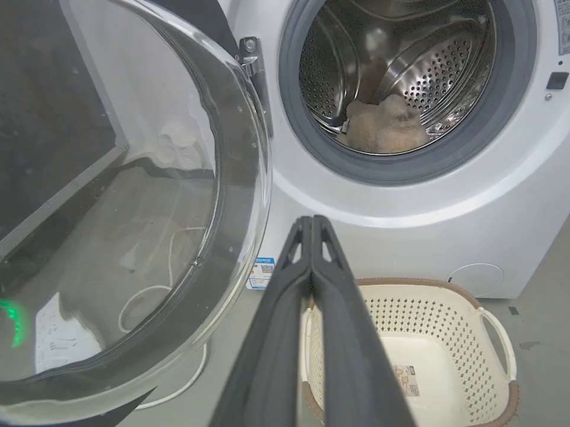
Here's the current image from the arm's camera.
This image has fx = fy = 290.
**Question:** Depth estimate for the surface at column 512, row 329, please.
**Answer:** Its depth is about 560 millimeters.

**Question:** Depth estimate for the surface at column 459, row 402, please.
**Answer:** Its depth is about 467 millimeters.

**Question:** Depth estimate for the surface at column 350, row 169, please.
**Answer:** Its depth is about 482 millimeters.

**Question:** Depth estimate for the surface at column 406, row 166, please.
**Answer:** Its depth is about 474 millimeters.

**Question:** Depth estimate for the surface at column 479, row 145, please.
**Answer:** Its depth is about 411 millimeters.

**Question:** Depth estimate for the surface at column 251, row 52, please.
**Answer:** Its depth is about 395 millimeters.

